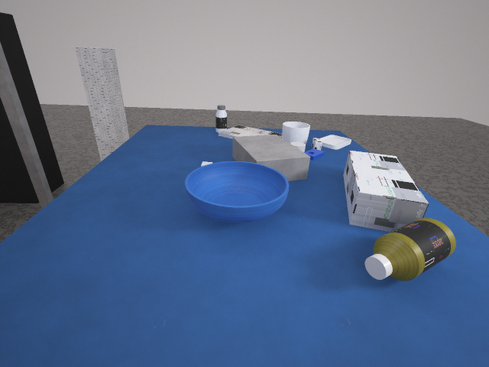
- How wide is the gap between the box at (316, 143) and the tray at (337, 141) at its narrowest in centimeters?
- around 2.1 cm
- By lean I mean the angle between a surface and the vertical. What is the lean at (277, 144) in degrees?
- around 90°
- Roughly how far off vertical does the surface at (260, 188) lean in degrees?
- around 54°
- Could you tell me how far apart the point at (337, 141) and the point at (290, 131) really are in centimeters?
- around 21.0 cm
